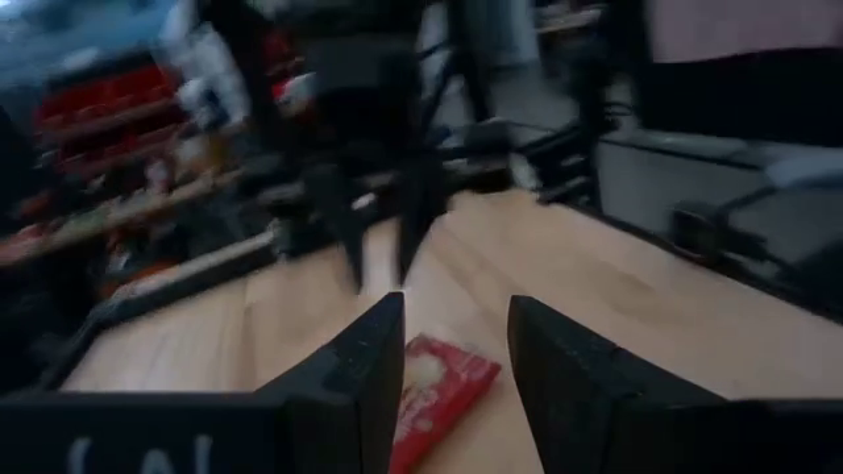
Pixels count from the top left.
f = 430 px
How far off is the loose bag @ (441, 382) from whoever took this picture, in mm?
363mm

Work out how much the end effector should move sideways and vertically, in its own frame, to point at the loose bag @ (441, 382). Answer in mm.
right: 4mm, down: 182mm

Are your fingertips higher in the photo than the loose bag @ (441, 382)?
yes

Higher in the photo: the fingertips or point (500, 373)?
the fingertips

